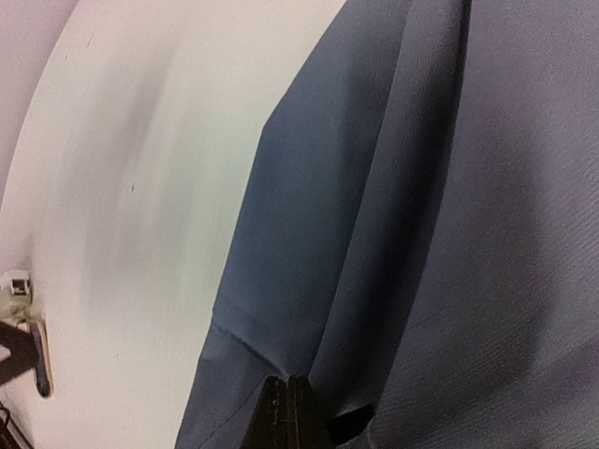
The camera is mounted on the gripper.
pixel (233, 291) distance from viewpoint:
15.6 cm
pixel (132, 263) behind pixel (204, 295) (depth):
2.7 cm
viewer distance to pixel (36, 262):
25.9 cm
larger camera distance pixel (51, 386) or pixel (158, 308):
pixel (51, 386)
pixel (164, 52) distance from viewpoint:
22.4 cm
